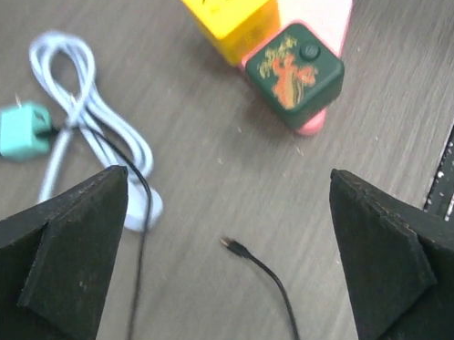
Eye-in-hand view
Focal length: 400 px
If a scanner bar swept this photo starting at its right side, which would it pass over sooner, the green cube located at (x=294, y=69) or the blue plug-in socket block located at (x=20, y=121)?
The green cube
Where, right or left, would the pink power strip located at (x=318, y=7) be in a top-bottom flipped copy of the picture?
Right
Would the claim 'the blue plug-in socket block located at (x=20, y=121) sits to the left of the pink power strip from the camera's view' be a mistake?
No
